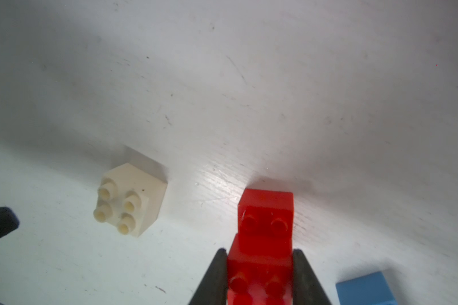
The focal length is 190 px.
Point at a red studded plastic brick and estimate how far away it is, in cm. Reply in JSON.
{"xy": [258, 291], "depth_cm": 8.2}
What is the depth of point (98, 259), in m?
0.154
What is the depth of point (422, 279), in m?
0.126
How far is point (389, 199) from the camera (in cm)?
11.4
